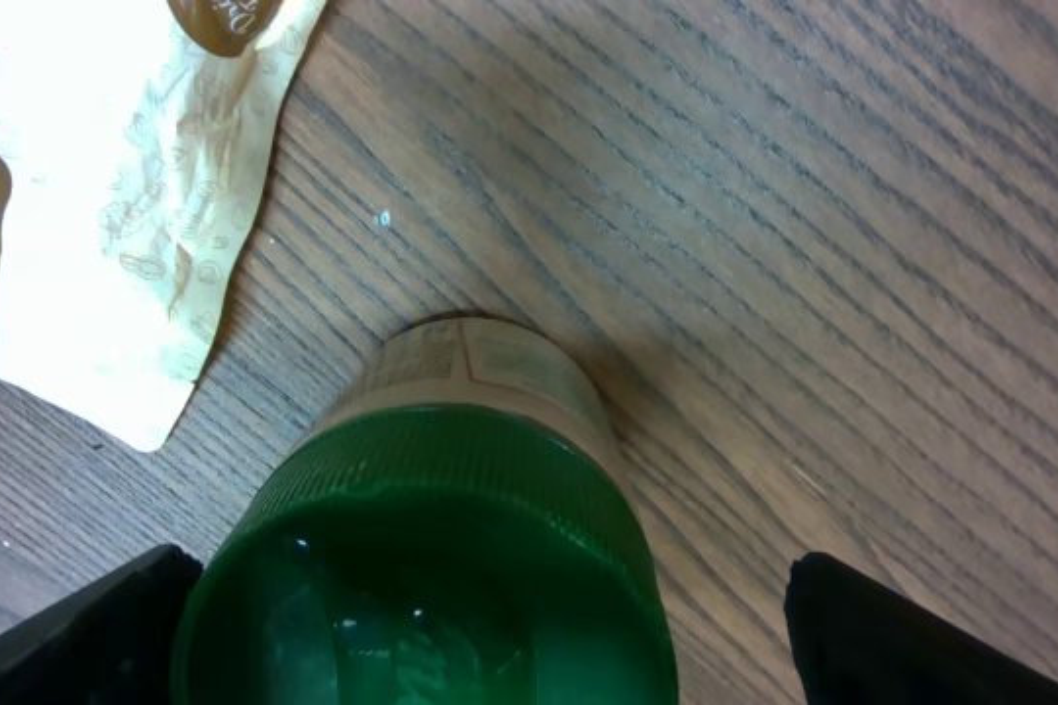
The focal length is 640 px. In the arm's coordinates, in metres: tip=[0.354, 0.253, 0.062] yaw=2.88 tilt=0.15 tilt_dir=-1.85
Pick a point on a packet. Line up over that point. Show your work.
Packet: at (85, 110)
Where the gripper would land: (506, 582)
Gap right in the picture ≈ -0.080 m
Gap up in the picture ≈ 0.070 m
Picture right, in the arm's axes = (cos(yaw), sin(yaw)) = (cos(2.88), sin(2.88)) = (-0.966, 0.259)
Picture up, in the arm's axes = (-sin(yaw), cos(yaw)) = (-0.259, -0.966)
Move = gap right × picture right + gap up × picture up = -0.080 × (-0.966, 0.259) + 0.070 × (-0.259, -0.966) = (0.059, -0.088) m
Target = tip + move = (0.354, 0.253) + (0.059, -0.088) = (0.413, 0.165) m
Length of the move = √(0.059² + (-0.088)²) = 0.106 m
Lined up already (within 0.02 m)? 0.106 ≥ 0.02, so no
